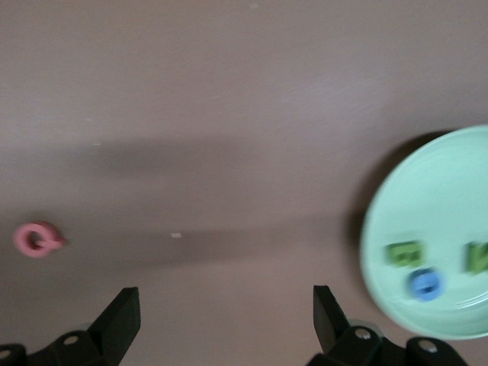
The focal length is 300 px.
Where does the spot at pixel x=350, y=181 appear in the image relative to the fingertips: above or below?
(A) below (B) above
(B)
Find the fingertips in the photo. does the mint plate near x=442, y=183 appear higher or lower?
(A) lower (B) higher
(B)
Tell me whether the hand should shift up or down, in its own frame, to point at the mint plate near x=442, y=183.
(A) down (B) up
(B)
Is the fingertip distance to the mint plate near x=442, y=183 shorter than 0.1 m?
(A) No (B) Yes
(A)
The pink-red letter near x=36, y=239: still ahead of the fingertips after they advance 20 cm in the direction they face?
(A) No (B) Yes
(A)
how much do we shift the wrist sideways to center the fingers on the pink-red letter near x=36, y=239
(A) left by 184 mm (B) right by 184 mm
(A)
